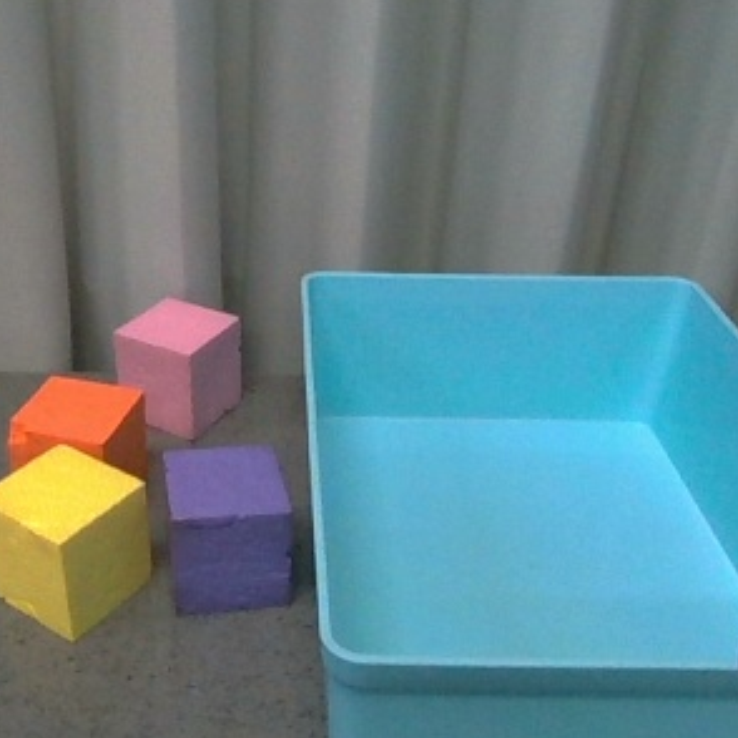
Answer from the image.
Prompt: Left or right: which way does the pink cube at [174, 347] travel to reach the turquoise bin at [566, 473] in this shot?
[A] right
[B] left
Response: A

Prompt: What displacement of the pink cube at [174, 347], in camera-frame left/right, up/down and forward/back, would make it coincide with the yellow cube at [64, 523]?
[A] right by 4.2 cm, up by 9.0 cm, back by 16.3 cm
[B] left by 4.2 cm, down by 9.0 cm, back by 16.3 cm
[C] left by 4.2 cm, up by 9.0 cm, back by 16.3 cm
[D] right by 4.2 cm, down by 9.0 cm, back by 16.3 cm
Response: B

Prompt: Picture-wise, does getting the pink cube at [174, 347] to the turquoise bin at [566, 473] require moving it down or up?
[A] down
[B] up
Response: A

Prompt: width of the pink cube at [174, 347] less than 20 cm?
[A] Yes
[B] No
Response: A

